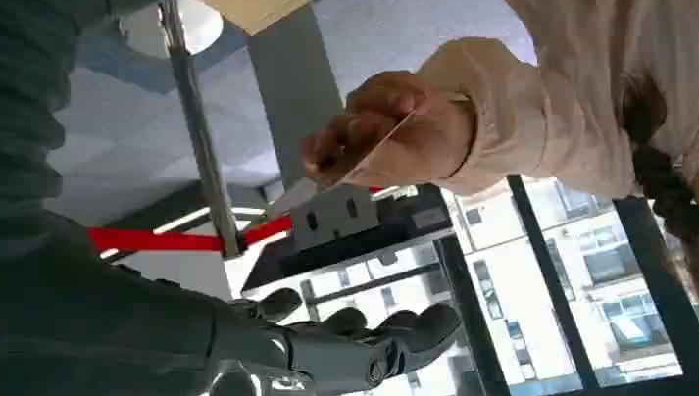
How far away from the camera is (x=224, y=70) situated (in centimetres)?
185.4

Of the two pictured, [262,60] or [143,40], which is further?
[143,40]

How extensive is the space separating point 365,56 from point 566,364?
2466 millimetres

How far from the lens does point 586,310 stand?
9.485 feet

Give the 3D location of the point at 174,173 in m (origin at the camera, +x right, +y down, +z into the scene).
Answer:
(-1.141, -0.162, 2.746)

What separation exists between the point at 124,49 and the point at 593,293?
3.088m

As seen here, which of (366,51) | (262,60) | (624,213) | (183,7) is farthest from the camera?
(624,213)

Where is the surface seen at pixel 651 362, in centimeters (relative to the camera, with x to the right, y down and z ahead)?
(194.2, 105.7, 268.2)

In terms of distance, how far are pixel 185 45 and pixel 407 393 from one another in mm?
3143

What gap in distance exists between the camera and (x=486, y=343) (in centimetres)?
310.8

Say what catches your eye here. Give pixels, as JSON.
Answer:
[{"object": "thin card", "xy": [294, 198]}]

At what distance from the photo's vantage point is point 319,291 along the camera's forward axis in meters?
3.771

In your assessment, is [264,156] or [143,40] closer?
[143,40]

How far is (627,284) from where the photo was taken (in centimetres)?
281.9

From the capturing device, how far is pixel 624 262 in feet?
9.357

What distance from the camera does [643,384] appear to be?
2.605 metres

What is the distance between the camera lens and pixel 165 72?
68.57 inches

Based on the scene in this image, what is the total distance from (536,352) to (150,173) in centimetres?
289.6
